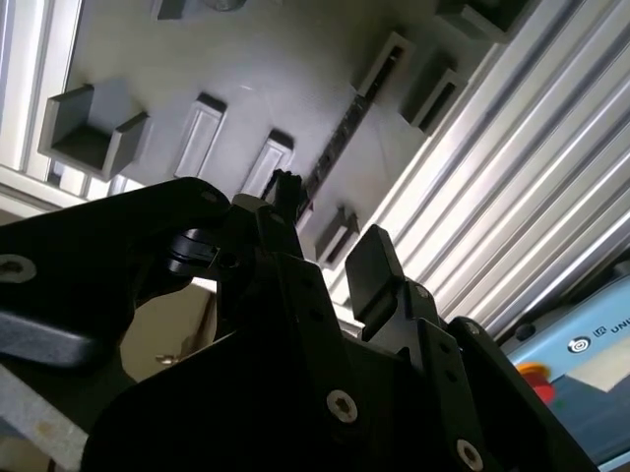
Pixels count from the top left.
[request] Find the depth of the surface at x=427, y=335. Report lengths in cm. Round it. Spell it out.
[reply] Nine centimetres
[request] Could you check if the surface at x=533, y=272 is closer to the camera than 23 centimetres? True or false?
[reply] False
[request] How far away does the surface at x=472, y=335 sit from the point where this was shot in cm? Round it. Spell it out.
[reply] Eleven centimetres
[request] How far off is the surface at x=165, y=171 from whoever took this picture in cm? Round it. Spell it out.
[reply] Twenty-five centimetres
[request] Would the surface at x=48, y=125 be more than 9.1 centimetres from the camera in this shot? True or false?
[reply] True
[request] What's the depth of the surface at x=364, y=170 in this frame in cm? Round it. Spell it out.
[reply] Twenty-six centimetres
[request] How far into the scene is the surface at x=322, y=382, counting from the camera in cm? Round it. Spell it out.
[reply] Six centimetres
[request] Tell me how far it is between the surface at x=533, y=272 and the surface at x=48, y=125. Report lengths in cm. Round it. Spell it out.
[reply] Thirty-five centimetres
